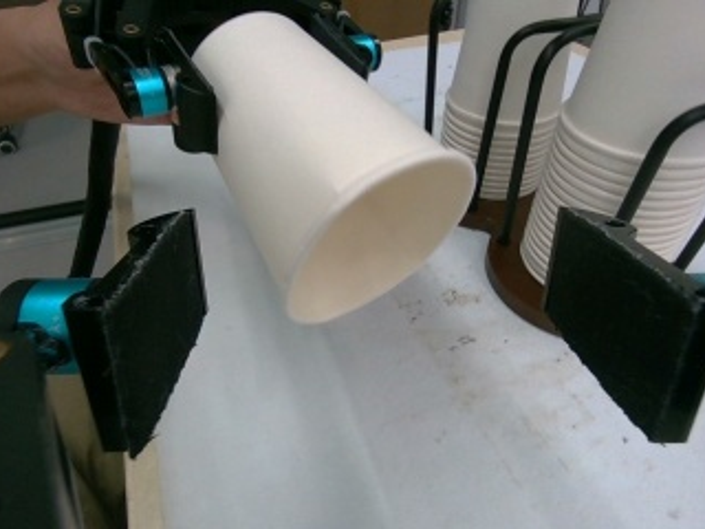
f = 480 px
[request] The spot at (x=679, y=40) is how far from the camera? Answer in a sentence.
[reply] From the lens, the spot at (x=679, y=40) is about 17.9 cm away.
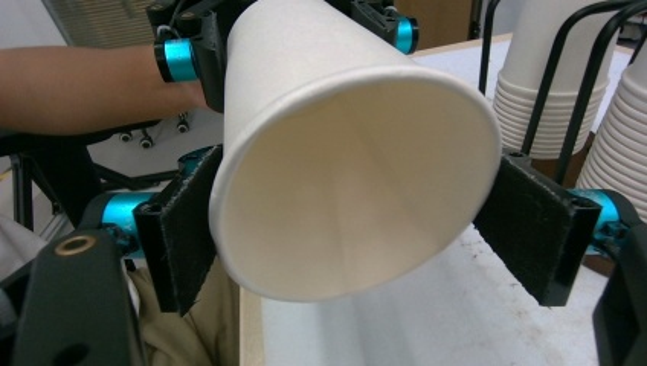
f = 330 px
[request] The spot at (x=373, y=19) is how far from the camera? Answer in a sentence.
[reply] From the lens, the spot at (x=373, y=19) is about 13.4 cm away.
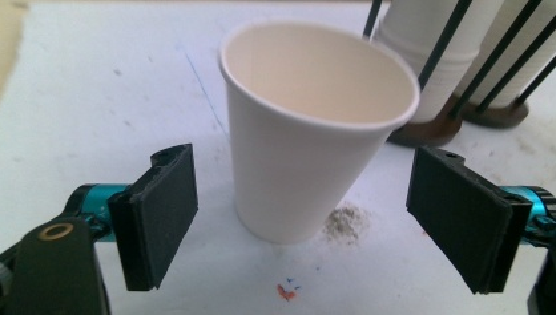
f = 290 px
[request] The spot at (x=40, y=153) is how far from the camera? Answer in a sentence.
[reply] From the lens, the spot at (x=40, y=153) is about 17.3 cm away.
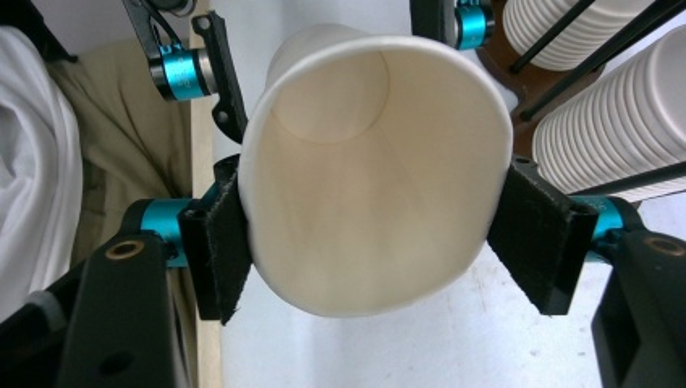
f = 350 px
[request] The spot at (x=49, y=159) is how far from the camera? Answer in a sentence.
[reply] From the lens, the spot at (x=49, y=159) is about 26.2 cm away.
